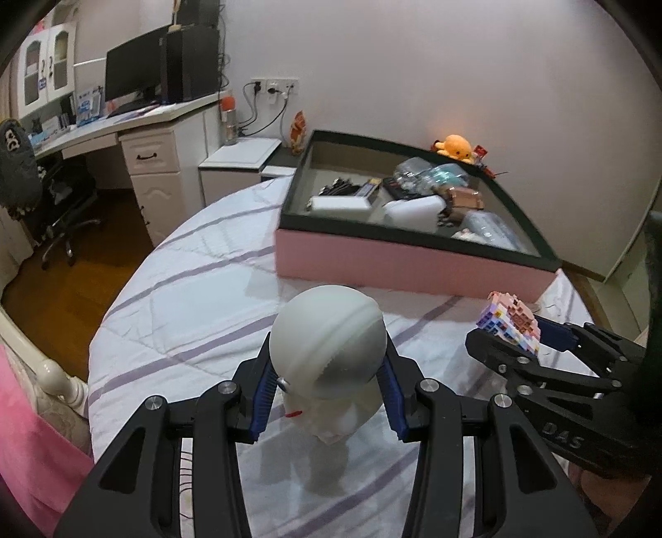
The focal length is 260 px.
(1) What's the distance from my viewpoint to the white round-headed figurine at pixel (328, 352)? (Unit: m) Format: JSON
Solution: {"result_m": 0.081}
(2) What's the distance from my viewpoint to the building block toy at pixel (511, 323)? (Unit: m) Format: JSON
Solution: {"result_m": 0.125}
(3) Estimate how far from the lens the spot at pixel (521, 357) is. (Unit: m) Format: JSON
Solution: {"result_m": 0.100}
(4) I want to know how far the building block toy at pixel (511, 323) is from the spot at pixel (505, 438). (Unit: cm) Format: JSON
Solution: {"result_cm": 10.4}
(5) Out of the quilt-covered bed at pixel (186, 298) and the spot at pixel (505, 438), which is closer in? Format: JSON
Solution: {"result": "spot at pixel (505, 438)"}
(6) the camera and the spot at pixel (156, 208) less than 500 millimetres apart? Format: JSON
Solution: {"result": false}
